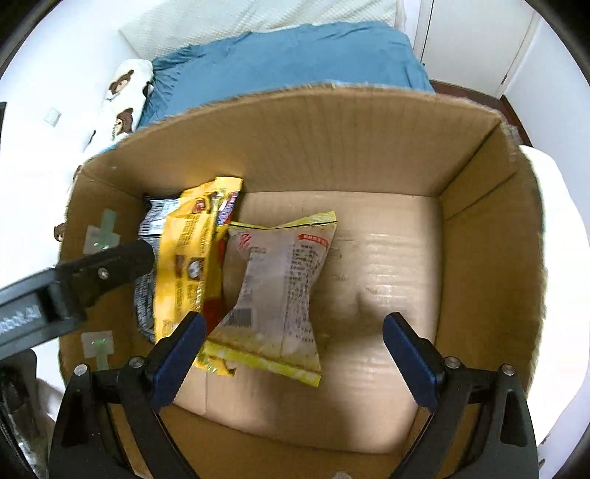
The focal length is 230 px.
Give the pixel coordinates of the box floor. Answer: column 387, row 265
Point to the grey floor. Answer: I can't see the grey floor here.
